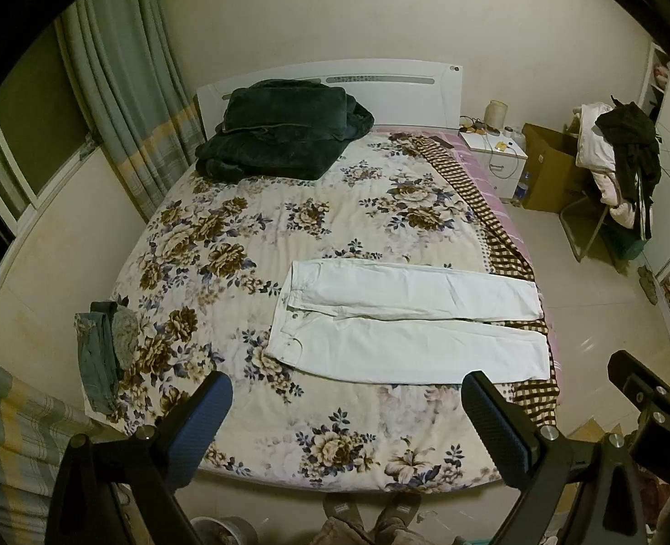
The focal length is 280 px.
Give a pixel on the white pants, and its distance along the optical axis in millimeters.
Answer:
[407,328], 733 millimeters

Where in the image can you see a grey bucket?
(225, 536)

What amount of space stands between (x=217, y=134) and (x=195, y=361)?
3.879 ft

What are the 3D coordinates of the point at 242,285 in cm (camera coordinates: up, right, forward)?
(-3.9, -30.6, 88.9)

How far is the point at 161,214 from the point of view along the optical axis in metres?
1.188

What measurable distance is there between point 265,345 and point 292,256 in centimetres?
33.0

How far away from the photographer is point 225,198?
47.14 inches

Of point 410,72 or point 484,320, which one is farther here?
point 410,72

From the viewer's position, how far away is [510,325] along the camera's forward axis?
698 millimetres

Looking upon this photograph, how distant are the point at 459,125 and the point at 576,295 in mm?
1357

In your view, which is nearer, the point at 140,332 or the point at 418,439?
the point at 418,439

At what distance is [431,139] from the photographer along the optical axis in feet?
4.665

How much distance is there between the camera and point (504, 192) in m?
1.645

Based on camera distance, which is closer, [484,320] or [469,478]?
[469,478]

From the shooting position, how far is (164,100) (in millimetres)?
1219

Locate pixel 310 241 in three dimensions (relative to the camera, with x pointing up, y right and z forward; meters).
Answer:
(0.109, -0.086, 0.983)

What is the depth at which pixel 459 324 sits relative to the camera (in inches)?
28.36

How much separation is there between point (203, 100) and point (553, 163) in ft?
7.876

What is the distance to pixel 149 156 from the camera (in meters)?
1.239
